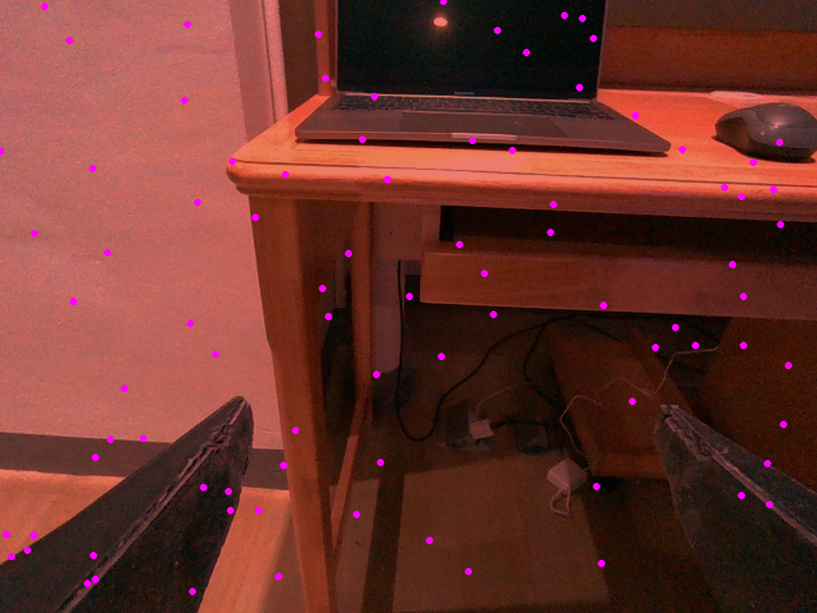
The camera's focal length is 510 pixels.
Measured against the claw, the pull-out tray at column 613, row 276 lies right.
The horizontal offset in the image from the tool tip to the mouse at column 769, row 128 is 27.6 cm to the right.
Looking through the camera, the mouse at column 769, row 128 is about 39.6 cm away.
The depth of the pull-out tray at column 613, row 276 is 39.2 cm.
